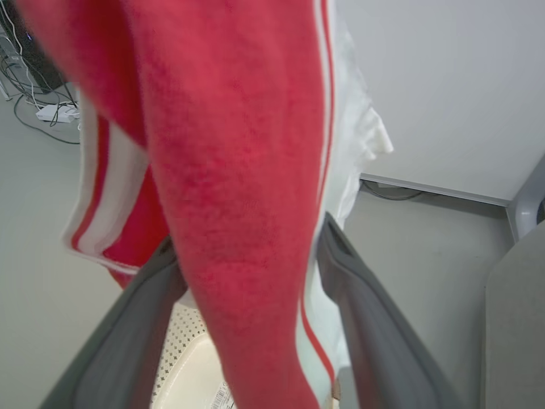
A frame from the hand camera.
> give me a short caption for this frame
Gripper holding up striped fabric
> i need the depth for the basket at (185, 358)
49.0 centimeters
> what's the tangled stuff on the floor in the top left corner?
cables
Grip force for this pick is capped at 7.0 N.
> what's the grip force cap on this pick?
The grip force is capped at 7.0 N.
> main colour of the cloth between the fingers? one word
red
